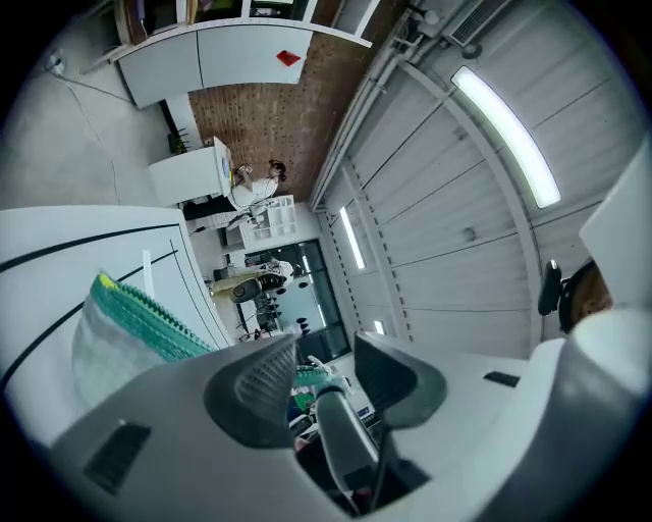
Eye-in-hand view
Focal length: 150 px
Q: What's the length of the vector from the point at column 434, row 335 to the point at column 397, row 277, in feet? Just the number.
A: 4
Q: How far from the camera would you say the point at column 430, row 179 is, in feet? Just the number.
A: 5
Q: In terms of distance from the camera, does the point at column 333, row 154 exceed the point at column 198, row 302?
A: Yes
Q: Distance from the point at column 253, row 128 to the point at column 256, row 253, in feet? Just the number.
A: 10
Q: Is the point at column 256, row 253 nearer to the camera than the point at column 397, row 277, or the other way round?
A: point at column 397, row 277
